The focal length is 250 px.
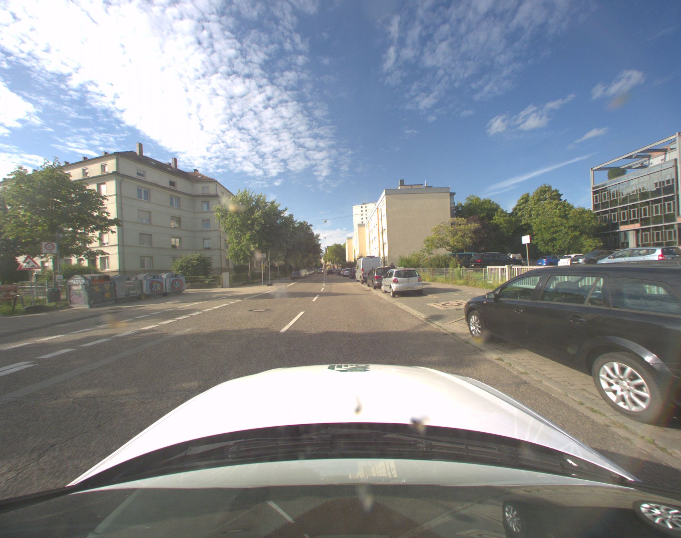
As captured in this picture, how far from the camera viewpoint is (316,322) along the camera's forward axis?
7237mm

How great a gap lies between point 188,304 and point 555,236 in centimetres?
5130

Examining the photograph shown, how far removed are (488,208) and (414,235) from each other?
1618 centimetres

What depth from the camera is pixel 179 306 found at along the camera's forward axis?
38.8 ft

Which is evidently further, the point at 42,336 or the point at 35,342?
the point at 42,336

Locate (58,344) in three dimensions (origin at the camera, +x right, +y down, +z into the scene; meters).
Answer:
(-6.43, 1.72, 5.72)

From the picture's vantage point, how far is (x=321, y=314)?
870cm

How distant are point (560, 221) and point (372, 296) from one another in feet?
143

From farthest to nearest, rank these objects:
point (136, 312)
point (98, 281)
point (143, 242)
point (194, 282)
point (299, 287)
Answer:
point (143, 242)
point (194, 282)
point (299, 287)
point (98, 281)
point (136, 312)

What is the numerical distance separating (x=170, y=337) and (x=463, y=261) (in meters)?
21.3

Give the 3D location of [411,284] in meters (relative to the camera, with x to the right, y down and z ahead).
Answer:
(3.34, 0.84, 12.83)

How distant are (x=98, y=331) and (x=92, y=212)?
43.2 feet

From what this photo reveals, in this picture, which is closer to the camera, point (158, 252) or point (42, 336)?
point (42, 336)

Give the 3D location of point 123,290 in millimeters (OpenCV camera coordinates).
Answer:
(-13472, 1352, 15484)

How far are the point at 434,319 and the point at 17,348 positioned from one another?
32.5ft

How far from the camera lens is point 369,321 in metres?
7.45

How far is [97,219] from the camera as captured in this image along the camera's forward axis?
1485 cm

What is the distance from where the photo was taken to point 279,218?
30.9 metres

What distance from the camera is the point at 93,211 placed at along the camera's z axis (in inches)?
593

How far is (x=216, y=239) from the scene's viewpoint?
40.9 metres

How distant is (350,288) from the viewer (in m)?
20.1

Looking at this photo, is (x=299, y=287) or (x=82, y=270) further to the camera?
(x=82, y=270)

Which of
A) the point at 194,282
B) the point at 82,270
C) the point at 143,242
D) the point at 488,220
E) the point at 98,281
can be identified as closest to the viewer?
the point at 98,281
